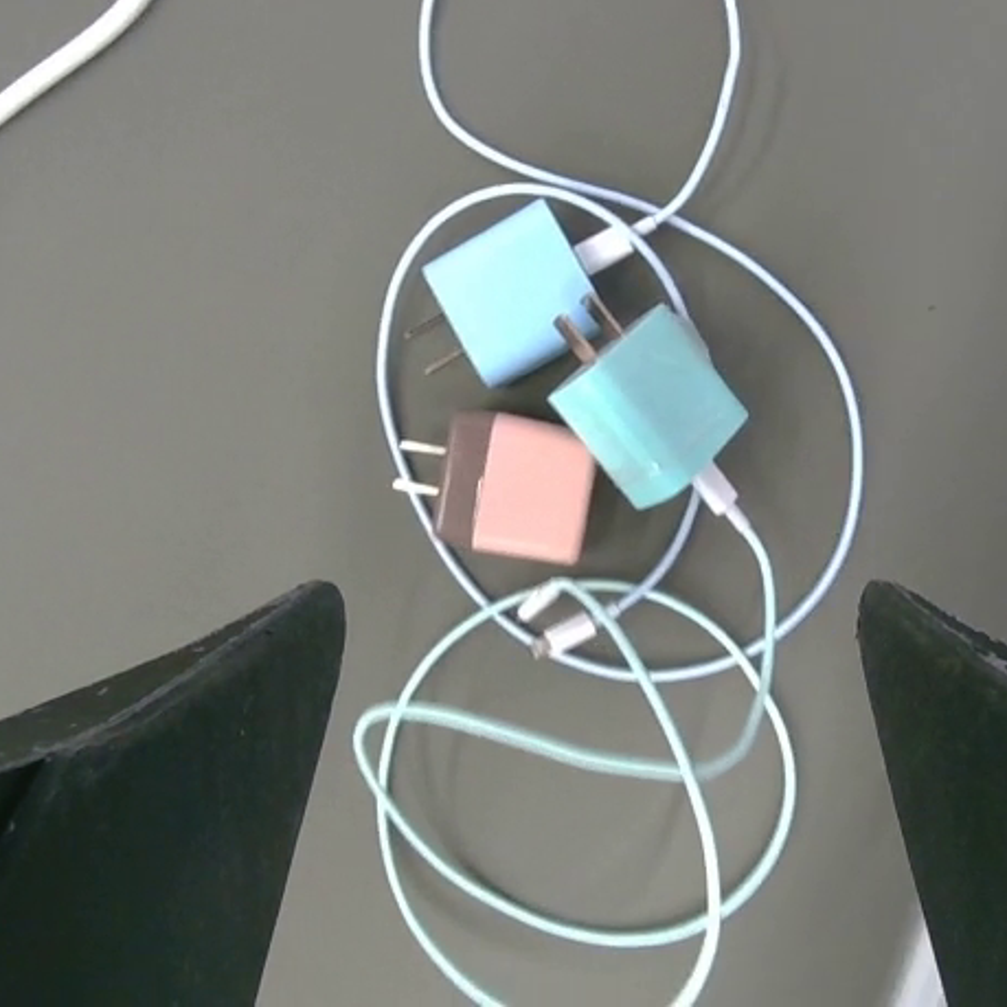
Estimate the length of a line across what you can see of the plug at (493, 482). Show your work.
Physical size: about 4.1 cm
Edges: (481, 552), (505, 416)
Apparent size = sqrt((505 - 481)^2 + (552 - 416)^2) = 138 px
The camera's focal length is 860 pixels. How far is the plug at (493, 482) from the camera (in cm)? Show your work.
Distance from the camera = focal length * physical size / apparent size = 860 * 4.1 / 138 = 25.6 cm
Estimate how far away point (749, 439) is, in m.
0.28
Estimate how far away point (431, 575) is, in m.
0.28
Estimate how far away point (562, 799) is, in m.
0.28
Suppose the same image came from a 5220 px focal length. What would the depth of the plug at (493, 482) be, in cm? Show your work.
Distance from the camera = focal length * physical size / apparent size = 5220 * 4.1 / 138 = 155.1 cm
